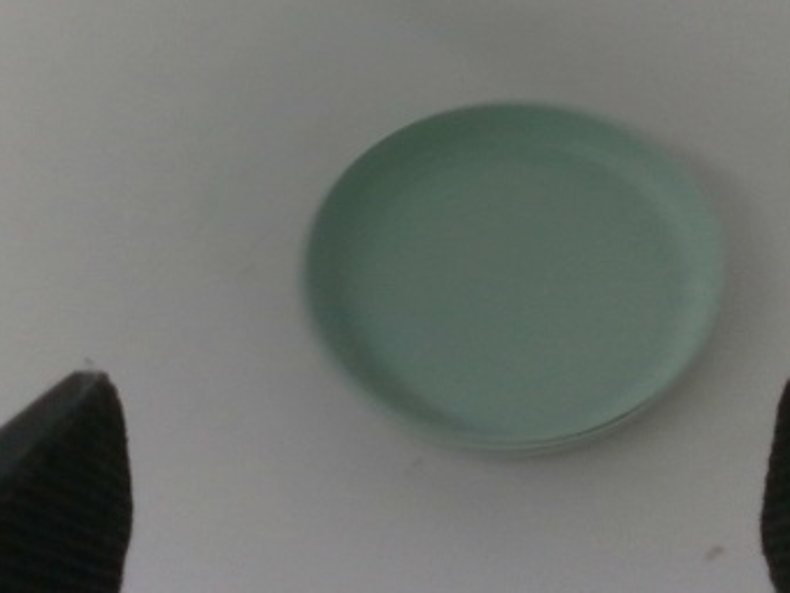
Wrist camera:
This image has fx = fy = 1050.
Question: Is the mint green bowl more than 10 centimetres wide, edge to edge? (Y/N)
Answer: Y.

